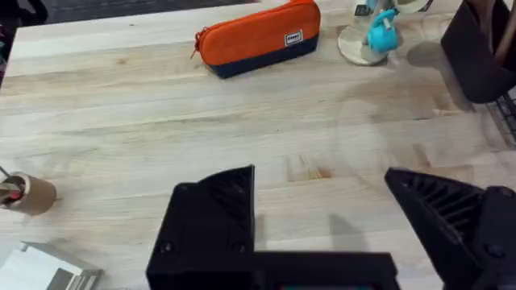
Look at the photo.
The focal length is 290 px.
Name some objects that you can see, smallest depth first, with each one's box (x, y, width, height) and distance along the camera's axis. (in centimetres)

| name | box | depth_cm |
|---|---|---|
| white box | [0, 242, 102, 48] | 41.3 |
| wooden utensil | [494, 1, 22, 63] | 43.3 |
| black utensil holder | [441, 0, 75, 103] | 44.8 |
| brown cardboard cup | [4, 172, 52, 43] | 47.5 |
| black wire rack | [487, 90, 29, 58] | 51.3 |
| orange pencil case | [194, 0, 126, 78] | 53.5 |

